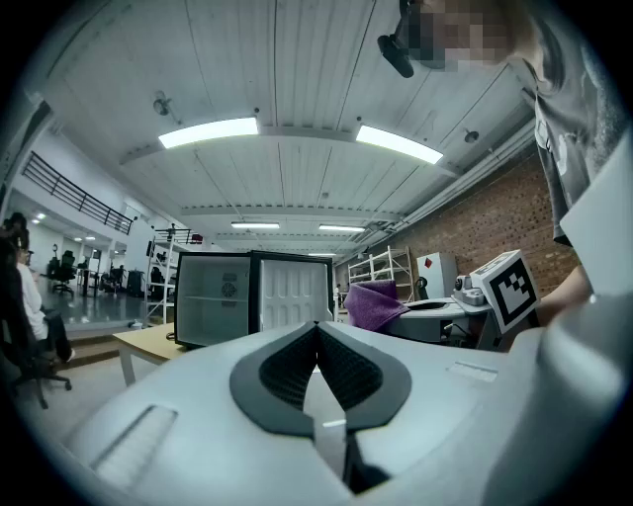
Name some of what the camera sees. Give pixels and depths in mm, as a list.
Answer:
- white cabinet [435, 275]: 2215 mm

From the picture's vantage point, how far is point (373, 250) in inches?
193.11

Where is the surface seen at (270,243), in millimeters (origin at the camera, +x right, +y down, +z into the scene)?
(-1482, -232, 4754)

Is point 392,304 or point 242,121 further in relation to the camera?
point 242,121

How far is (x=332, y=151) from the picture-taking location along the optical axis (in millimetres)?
1880

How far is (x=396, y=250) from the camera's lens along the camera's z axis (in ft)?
12.533

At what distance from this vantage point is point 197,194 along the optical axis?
2.522 meters

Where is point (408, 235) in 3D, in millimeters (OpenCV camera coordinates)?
(2520, -408, 3658)

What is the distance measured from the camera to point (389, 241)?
175.82 inches

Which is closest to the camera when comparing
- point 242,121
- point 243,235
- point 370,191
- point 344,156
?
point 242,121

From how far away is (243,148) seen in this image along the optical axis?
1720 millimetres

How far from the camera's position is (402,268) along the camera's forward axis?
11.948 ft

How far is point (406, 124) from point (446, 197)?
5.532 feet

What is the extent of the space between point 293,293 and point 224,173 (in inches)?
99.91

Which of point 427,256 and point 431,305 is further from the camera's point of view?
point 427,256

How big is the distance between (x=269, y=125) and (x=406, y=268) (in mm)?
4197

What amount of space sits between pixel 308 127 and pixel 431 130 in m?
1.596

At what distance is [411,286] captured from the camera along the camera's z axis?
11.122ft
